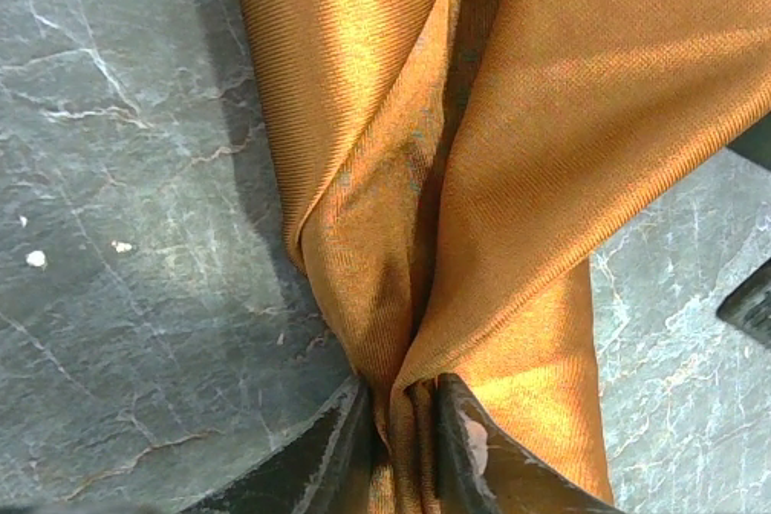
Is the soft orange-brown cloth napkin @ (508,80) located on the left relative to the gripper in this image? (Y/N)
N.
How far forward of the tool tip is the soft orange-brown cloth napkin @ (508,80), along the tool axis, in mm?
33 millimetres.
